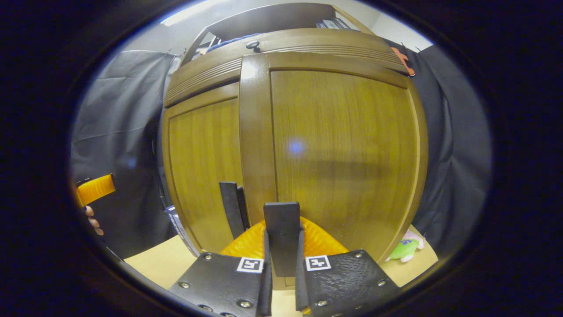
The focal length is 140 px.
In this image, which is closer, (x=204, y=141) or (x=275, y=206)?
(x=275, y=206)

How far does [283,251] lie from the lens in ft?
0.362

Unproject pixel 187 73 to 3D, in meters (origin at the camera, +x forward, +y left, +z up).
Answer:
(0.215, 0.232, 0.239)

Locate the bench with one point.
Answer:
(154, 264)

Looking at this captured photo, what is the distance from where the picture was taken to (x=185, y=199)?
265 mm

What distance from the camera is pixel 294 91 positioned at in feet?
0.492

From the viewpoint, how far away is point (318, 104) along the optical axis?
15.2 centimetres

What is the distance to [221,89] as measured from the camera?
8.23 inches

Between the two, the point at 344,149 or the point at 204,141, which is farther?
the point at 204,141

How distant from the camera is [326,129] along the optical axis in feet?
0.514

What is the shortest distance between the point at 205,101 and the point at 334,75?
0.230 metres

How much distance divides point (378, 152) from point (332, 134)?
0.071 m

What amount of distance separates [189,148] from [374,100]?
1.101ft

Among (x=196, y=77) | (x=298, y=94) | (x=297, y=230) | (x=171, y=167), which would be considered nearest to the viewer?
(x=297, y=230)

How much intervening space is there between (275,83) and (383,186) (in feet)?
0.702

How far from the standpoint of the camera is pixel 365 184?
16.5 cm

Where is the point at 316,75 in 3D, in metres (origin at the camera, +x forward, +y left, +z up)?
(0.146, -0.041, 0.124)

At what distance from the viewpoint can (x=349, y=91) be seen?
5.79 inches

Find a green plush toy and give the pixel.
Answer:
[407,248]
